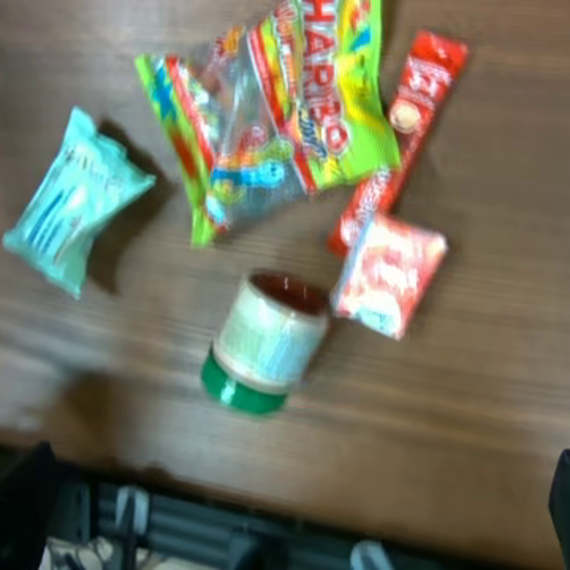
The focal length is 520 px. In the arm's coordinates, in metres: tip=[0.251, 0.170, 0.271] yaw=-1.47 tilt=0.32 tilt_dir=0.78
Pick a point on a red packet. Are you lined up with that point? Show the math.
Red packet: pixel (398, 252)
Spot straight below the gripper: (384, 267)
Error right in the image ~ 0.008 m
Error up in the image ~ 0.010 m
Image right, in the arm's axes = (cos(yaw), sin(yaw)) = (cos(-1.47), sin(-1.47)) = (0.101, -0.995)
Image up, in the arm's axes = (-sin(yaw), cos(yaw)) = (0.995, 0.101)
Move = error right * image right + error up * image up = 0.008 * (0.101, -0.995) + 0.010 * (0.995, 0.101) = (0.011, -0.007) m
Target = tip + move = (0.251, 0.170) + (0.011, -0.007) = (0.262, 0.163) m
Length of the move = sqrt(0.011**2 + (-0.007)**2) = 0.013 m
Lined up (within 0.02 m)? 0.013 < 0.02, so yes
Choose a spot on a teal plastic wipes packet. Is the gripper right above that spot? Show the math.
Teal plastic wipes packet: pixel (92, 184)
Spot straight below the gripper: (384, 267)
Error right in the image ~ -0.211 m
Error up in the image ~ 0.054 m
Image right, in the arm's axes = (cos(yaw), sin(yaw)) = (cos(-1.47), sin(-1.47)) = (0.101, -0.995)
Image up, in the arm's axes = (-sin(yaw), cos(yaw)) = (0.995, 0.101)
Move = error right * image right + error up * image up = -0.211 * (0.101, -0.995) + 0.054 * (0.995, 0.101) = (0.032, 0.215) m
Target = tip + move = (0.251, 0.170) + (0.032, 0.215) = (0.283, 0.385) m
Length of the move = sqrt(0.032**2 + 0.215**2) = 0.217 m
Lined up (within 0.02 m)? 0.217 >= 0.02, so no
